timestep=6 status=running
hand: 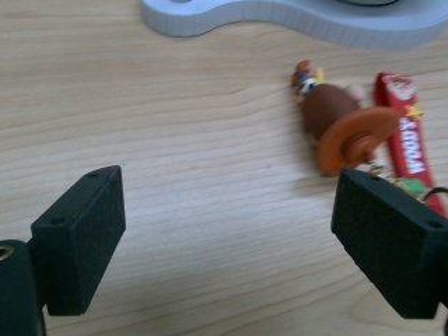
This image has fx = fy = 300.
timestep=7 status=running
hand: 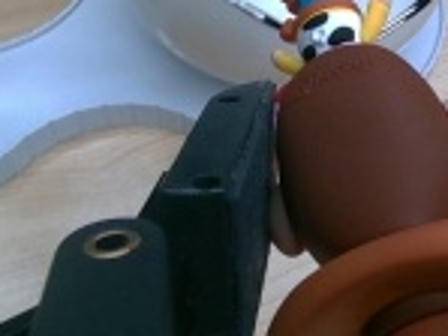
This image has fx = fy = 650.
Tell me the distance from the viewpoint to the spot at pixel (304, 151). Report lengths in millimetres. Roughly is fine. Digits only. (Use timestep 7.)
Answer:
93
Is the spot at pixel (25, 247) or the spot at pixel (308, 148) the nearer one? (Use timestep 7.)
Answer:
spot at pixel (308, 148)
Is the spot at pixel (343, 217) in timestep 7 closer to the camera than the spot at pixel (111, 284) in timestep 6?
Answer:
yes
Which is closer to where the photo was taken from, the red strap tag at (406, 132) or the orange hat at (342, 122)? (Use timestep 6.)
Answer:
orange hat
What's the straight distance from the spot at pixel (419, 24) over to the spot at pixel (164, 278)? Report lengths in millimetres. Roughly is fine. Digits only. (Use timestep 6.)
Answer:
232
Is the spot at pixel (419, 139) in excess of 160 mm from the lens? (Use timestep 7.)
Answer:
no
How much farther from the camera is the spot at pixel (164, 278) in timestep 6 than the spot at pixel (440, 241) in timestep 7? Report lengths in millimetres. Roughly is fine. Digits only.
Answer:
55
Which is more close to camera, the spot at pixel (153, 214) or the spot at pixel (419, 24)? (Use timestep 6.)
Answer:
spot at pixel (153, 214)
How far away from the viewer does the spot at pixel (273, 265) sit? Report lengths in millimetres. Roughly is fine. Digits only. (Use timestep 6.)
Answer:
134
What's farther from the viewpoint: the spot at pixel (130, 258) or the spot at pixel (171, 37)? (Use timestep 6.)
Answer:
spot at pixel (171, 37)
